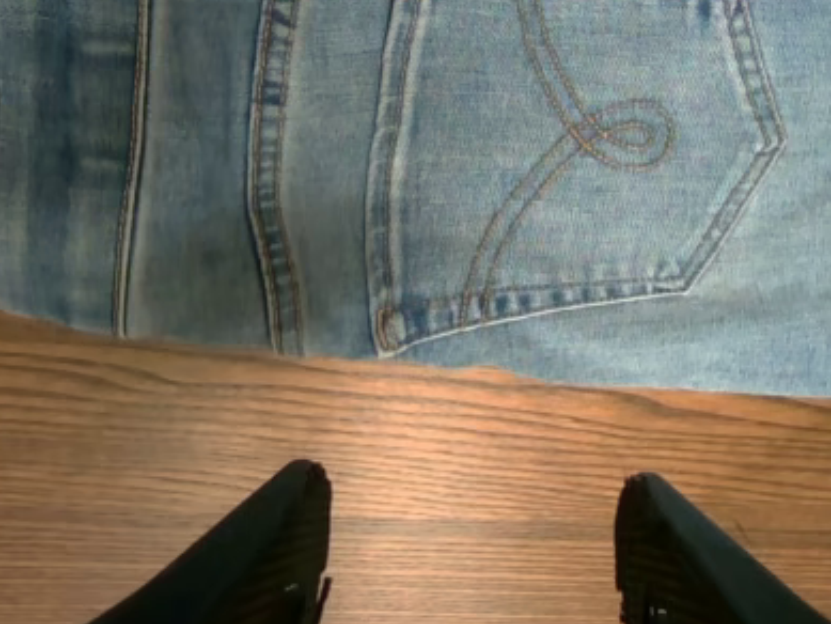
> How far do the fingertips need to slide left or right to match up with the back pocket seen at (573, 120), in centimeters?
right by 3.3 cm
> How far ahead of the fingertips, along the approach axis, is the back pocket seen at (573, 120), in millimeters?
161 mm
